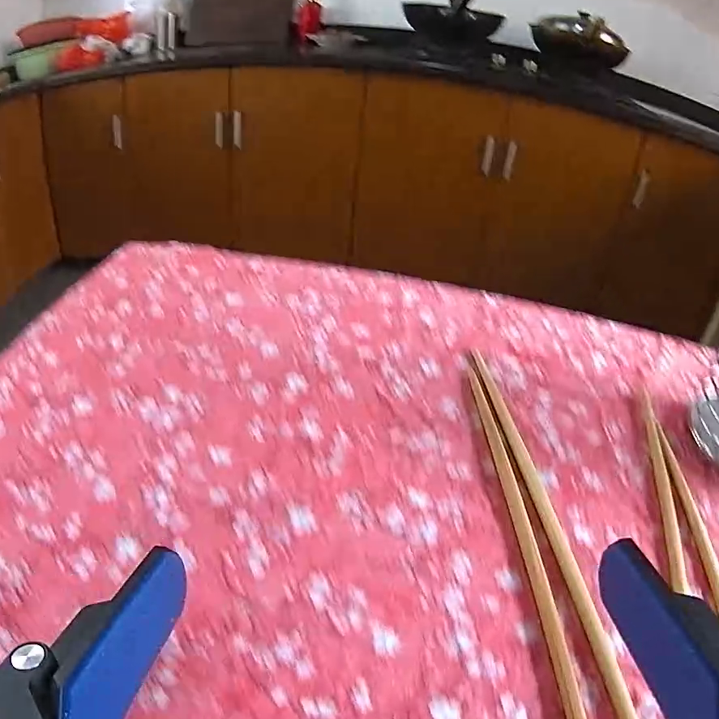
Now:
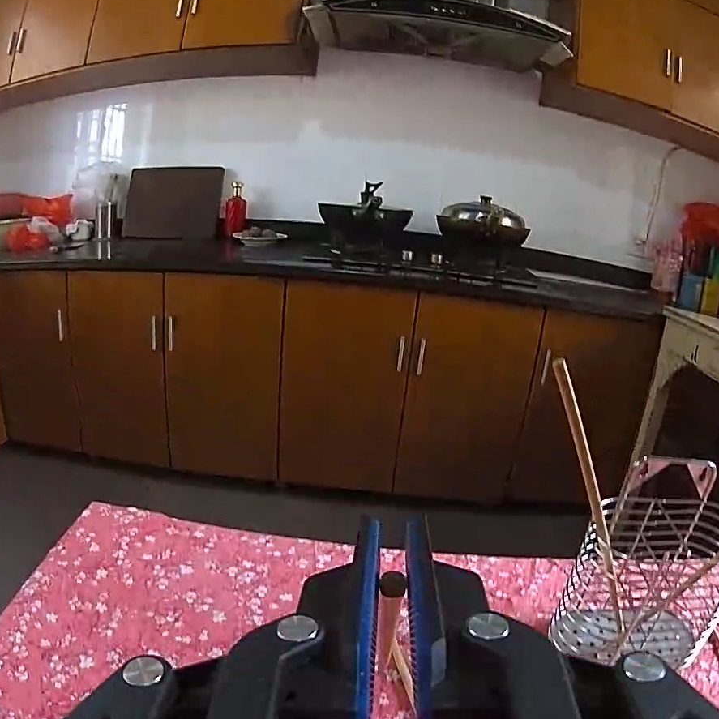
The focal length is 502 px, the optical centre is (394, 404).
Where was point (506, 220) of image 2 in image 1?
[605, 36]
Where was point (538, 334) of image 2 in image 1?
[635, 154]
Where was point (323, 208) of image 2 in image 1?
[408, 8]
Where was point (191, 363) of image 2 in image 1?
[259, 160]
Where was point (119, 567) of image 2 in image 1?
[148, 299]
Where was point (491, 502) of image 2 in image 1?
hidden
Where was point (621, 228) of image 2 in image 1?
out of view
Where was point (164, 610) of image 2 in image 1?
[197, 342]
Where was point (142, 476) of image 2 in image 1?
hidden
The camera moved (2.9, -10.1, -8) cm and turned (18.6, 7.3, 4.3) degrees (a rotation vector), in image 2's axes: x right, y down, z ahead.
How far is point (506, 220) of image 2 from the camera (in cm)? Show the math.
Same point in image 1: (605, 36)
Lens distortion: too large to triangulate
Estimated depth ≈ 149.3 cm
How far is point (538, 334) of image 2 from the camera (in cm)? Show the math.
Same point in image 1: (635, 154)
Lens distortion: too large to triangulate
Estimated depth ≈ 141.3 cm
